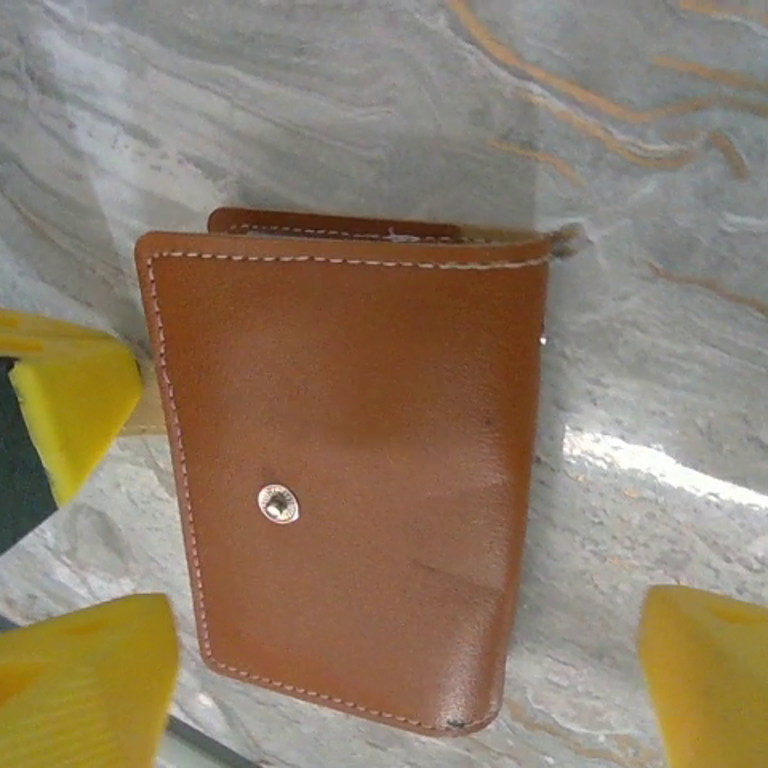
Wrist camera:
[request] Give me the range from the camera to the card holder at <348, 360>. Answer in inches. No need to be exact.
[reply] Approx. 4 in.
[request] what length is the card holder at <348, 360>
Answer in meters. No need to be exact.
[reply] Approx. 0.11 m.
